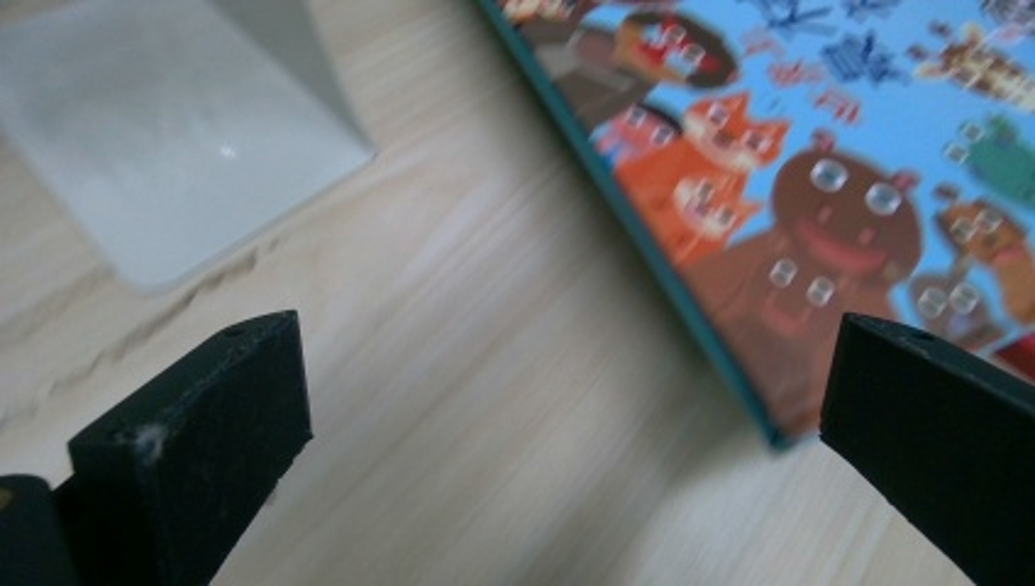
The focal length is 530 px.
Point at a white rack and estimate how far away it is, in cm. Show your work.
Pixel: (157, 135)
Edges: (39, 177), (319, 42)
Size in pixels = sqrt((319 - 39)^2 + (177 - 42)^2) = 311 px
Real size ≈ 9.8 cm
Depth = focal length * real size / size in pixels = 530 * 9.8 / 311 = 16.7 cm
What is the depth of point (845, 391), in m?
0.083
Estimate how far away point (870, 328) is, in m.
0.078
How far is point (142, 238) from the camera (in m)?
0.161
